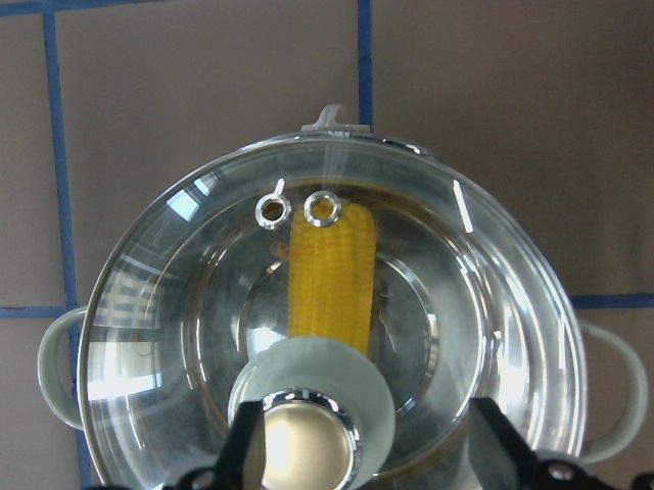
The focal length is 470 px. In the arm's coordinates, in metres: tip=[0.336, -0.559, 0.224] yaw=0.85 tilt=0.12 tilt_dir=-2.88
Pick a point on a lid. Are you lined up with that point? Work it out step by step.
Lid: at (471, 316)
Going straight down, the gripper lands at: (368, 378)
Offset right in the image ≈ 0.058 m
Offset up in the image ≈ 0.013 m
Image right, in the arm's axes = (cos(yaw), sin(yaw)) = (cos(0.85), sin(0.85)) = (0.660, 0.751)
Image up, in the arm's axes = (-sin(yaw), cos(yaw)) = (-0.751, 0.660)
Move = offset right × image right + offset up × image up = 0.058 × (0.660, 0.751) + 0.013 × (-0.751, 0.660) = (0.029, 0.052) m
New position = tip + move = (0.336, -0.559) + (0.029, 0.052) = (0.365, -0.507) m
Distance to move = √(0.029² + 0.052²) = 0.060 m
Lined up (within 0.02 m)? 0.060 ≥ 0.02, so no
